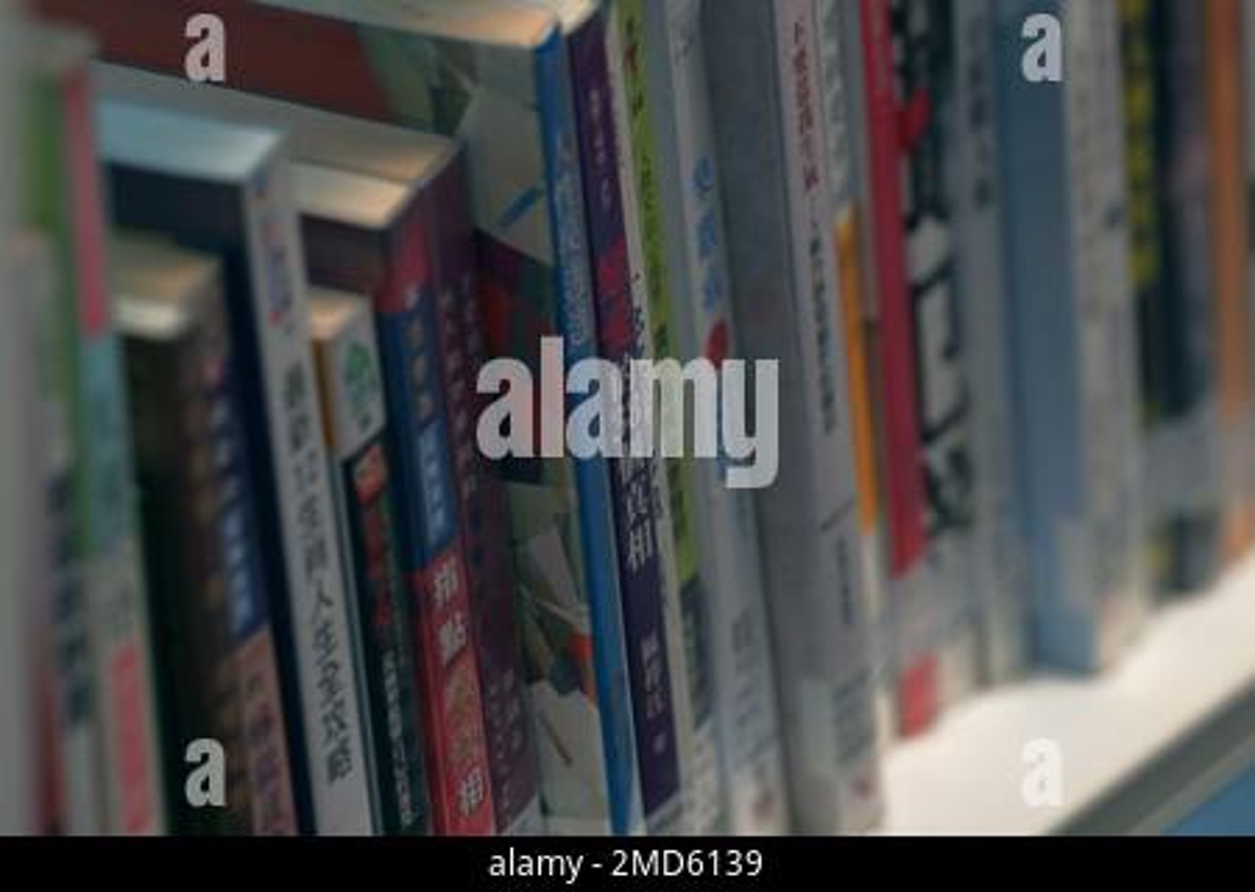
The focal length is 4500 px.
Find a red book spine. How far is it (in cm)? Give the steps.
Pixel: (433, 542)
Edges: (405, 218), (467, 832)
Apparent size = sqrt((467 - 405)^2 + (832 - 218)^2) = 617 px
True size ≈ 16.2 cm
Distance from the camera = focal length * true size / apparent size = 4500 * 16.2 / 617 = 118.2 cm
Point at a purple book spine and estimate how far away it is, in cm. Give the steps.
Pixel: (626, 472)
Edges: (587, 26), (659, 823)
Apparent size = sqrt((659 - 587)^2 + (823 - 26)^2) = 800 px
True size ≈ 21.5 cm
Distance from the camera = focal length * true size / apparent size = 4500 * 21.5 / 800 = 120.9 cm
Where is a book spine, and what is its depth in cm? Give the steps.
Pixel: (609, 614)
Edges: (548, 45), (637, 826)
Apparent size = sqrt((637 - 548)^2 + (826 - 45)^2) = 786 px
True size ≈ 21.1 cm
Distance from the camera = focal length * true size / apparent size = 4500 * 21.1 / 786 = 120.8 cm
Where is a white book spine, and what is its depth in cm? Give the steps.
Pixel: (308, 514)
Edges: (269, 168), (347, 832)
Apparent size = sqrt((347 - 269)^2 + (832 - 168)^2) = 669 px
True size ≈ 17.0 cm
Distance from the camera = focal length * true size / apparent size = 4500 * 17.0 / 669 = 114.3 cm
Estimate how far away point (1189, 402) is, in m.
1.45
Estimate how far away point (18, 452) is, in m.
1.05
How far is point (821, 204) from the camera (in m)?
1.24
